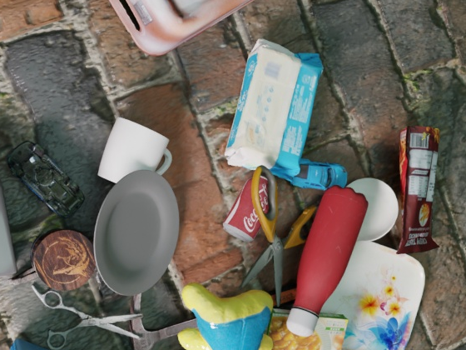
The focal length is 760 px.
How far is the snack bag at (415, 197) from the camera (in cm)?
126.2
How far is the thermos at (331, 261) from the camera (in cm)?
117.6
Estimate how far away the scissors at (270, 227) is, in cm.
116.5
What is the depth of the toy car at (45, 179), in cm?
107.2
